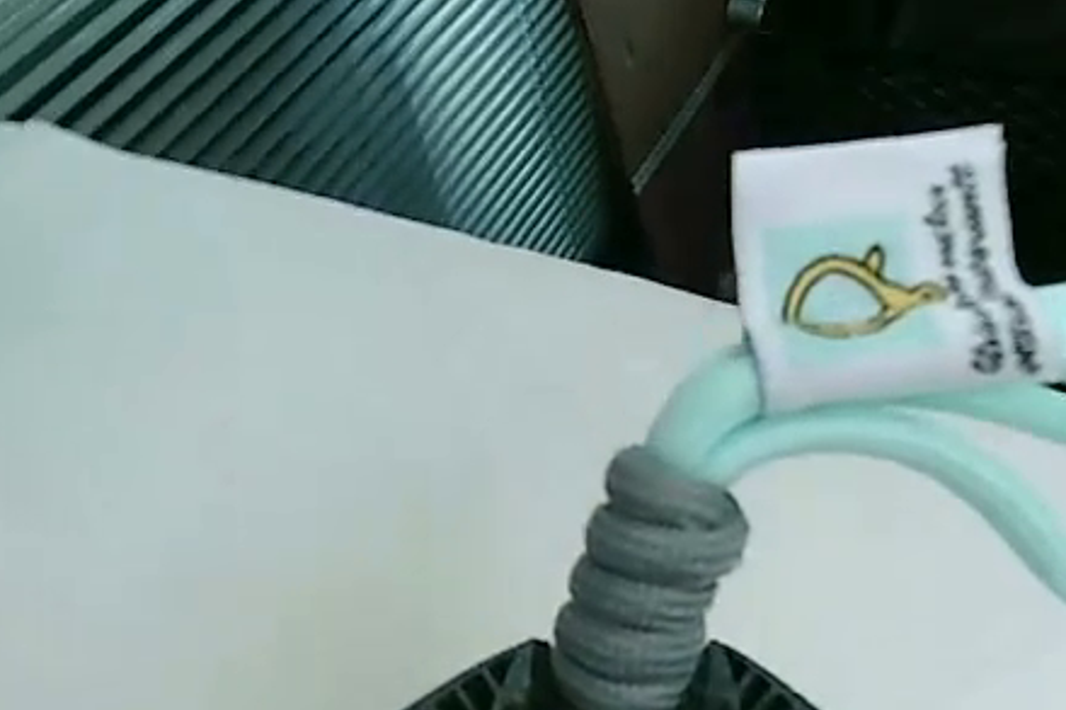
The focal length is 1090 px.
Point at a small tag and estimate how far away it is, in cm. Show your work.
Location: (880, 287)
Edges: (740, 284), (1010, 252)
Size in pixels = sqrt((1010 - 740)**2 + (284 - 252)**2) = 272 px
Real size ~ 2.8 cm
Distance from the camera = focal length * real size / size in pixels = 1090 * 2.8 / 272 = 11.2 cm
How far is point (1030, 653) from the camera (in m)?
0.395
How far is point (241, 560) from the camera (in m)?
0.450
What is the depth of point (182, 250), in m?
0.558
